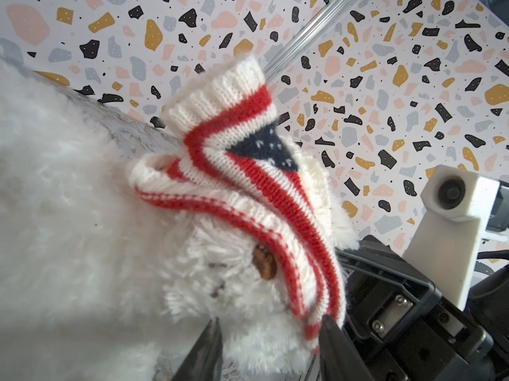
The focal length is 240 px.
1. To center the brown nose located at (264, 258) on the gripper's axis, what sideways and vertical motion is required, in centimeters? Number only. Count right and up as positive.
(-0.1, 2.7)
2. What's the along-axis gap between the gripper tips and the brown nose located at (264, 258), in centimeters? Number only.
0.9
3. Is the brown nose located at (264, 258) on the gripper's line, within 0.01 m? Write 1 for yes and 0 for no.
0
